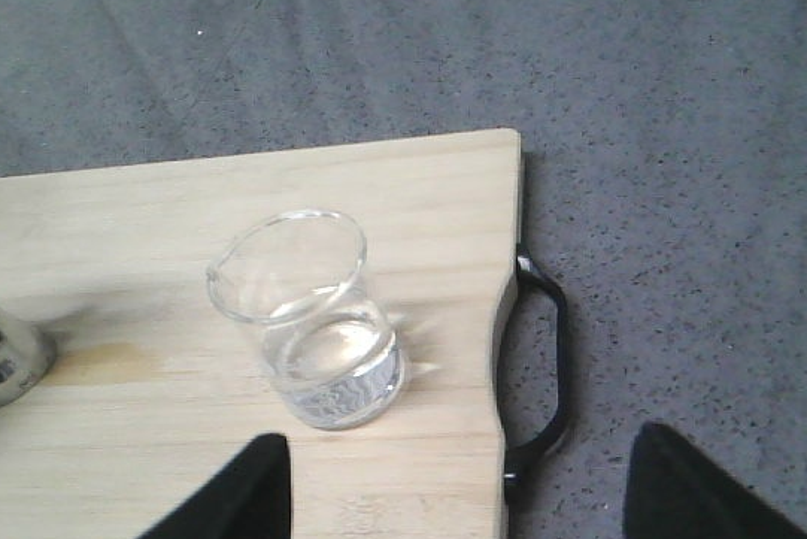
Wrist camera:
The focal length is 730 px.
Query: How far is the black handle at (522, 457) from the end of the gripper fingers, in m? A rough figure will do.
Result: 0.12
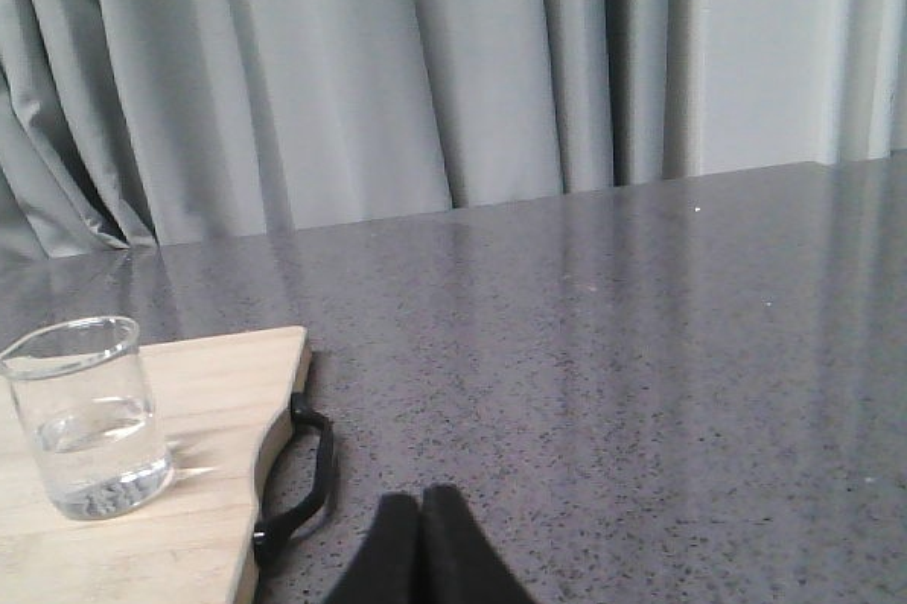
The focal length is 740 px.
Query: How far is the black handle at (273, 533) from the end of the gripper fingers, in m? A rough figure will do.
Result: 0.15
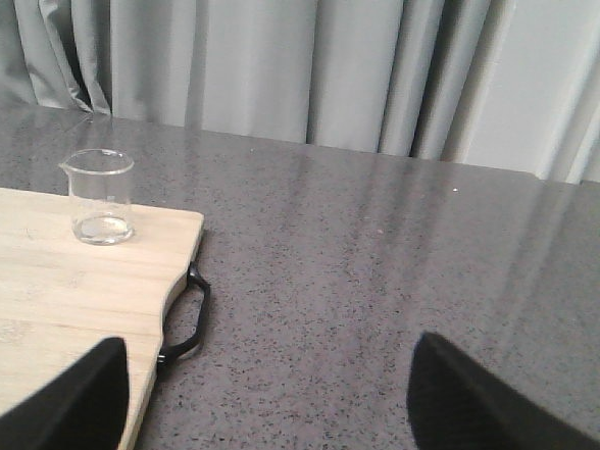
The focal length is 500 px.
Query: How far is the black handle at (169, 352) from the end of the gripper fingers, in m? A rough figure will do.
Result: 0.19
